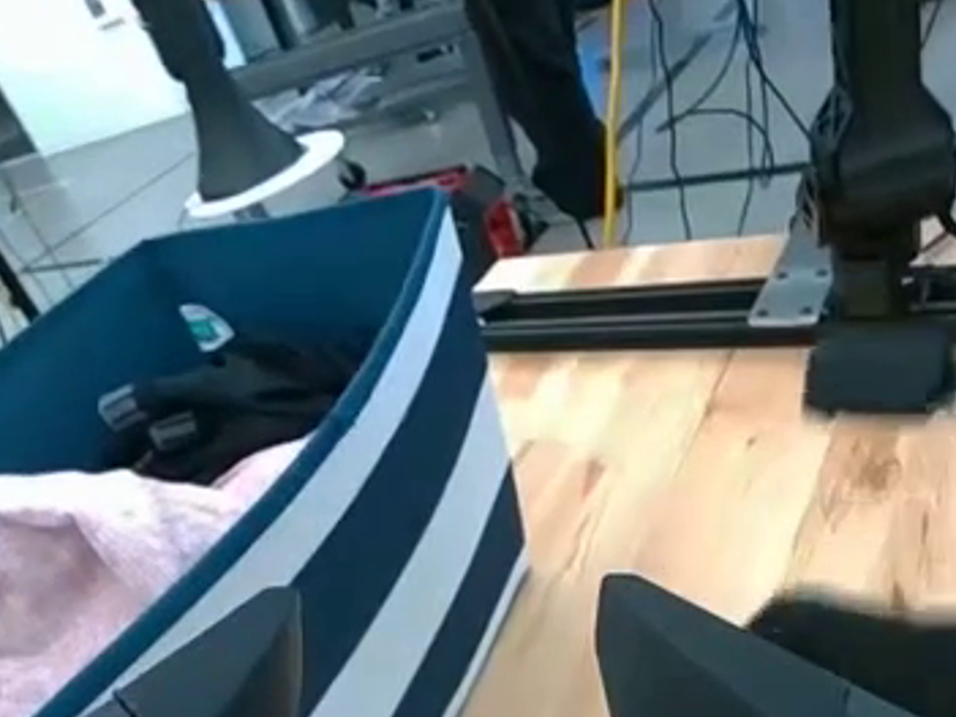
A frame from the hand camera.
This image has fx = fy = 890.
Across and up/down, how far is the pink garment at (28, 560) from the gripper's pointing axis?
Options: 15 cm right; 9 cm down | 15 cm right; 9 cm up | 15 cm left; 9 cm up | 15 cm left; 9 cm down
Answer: 15 cm left; 9 cm down
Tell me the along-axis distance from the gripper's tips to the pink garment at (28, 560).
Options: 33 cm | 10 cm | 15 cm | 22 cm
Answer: 22 cm
